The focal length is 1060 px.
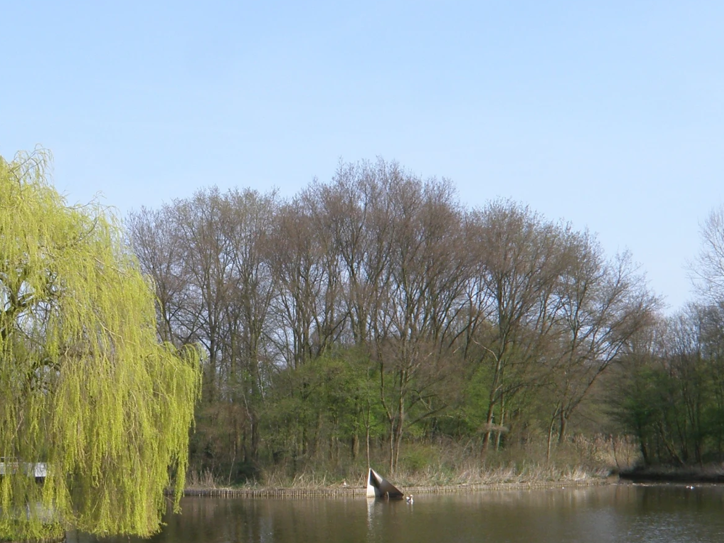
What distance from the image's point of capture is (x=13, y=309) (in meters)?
20.9

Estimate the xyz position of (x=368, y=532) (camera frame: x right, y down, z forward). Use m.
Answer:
(0.14, 6.75, 27.52)

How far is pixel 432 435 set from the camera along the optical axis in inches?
1934

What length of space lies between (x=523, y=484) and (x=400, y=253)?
1137cm

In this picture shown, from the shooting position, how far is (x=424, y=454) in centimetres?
4578

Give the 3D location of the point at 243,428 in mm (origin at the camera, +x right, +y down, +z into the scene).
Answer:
(-5127, 6814, 45465)

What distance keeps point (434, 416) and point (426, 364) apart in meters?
3.36

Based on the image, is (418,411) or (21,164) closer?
(21,164)

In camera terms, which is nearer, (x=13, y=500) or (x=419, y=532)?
(x=13, y=500)

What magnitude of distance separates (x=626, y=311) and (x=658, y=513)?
1992 centimetres

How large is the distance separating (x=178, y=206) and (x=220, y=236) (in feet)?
8.11

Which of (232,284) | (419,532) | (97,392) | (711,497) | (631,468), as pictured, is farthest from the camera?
(631,468)

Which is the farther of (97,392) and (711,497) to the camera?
(711,497)

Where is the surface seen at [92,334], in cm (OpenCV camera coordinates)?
(-534, 125, 2052)

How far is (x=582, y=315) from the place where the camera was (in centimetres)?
5148

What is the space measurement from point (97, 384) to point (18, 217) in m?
3.71

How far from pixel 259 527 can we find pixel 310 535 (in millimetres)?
2415

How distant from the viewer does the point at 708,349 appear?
175 ft

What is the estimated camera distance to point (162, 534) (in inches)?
1060

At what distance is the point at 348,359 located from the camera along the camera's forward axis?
4486 cm

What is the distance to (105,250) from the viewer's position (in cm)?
2180

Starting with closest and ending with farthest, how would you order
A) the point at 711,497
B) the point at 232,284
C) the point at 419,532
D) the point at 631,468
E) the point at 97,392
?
1. the point at 97,392
2. the point at 419,532
3. the point at 711,497
4. the point at 232,284
5. the point at 631,468

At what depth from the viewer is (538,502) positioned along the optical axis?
38.2m
